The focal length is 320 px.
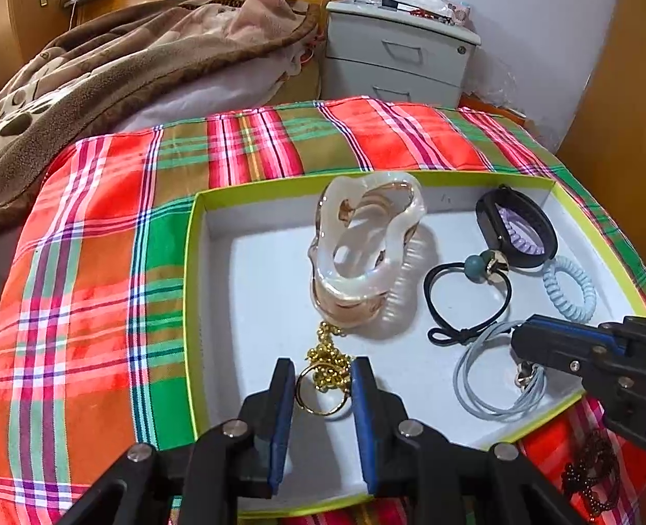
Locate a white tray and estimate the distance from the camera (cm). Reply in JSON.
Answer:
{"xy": [242, 291], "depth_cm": 15.7}

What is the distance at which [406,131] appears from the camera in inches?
10.57

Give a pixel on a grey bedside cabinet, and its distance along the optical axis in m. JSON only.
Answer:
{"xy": [397, 59], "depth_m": 0.708}

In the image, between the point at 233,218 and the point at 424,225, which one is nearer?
the point at 233,218

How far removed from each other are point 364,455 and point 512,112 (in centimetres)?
128.5

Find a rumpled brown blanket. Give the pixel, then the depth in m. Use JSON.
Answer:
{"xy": [83, 84], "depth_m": 0.296}

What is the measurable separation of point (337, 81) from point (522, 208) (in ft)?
2.519

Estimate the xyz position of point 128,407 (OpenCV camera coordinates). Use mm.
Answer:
(-89, 64, 113)

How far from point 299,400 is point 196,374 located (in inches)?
1.74

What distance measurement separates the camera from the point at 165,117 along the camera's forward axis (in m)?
0.367

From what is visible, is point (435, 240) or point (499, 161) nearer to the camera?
point (435, 240)

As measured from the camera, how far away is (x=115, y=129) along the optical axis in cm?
31.8

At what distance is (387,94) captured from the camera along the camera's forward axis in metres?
0.793

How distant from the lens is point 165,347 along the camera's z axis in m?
0.135

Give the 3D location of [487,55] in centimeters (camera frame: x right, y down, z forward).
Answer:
(57.9, -74.8, 83.9)

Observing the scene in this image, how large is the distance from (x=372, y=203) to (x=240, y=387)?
0.110 meters

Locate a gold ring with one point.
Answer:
[320,392]

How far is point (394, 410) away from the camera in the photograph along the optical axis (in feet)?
0.284

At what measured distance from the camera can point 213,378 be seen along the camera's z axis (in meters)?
0.119

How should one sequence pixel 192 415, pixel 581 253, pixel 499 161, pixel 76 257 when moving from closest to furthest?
pixel 192 415, pixel 76 257, pixel 581 253, pixel 499 161

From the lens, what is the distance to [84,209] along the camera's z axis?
18.1 cm
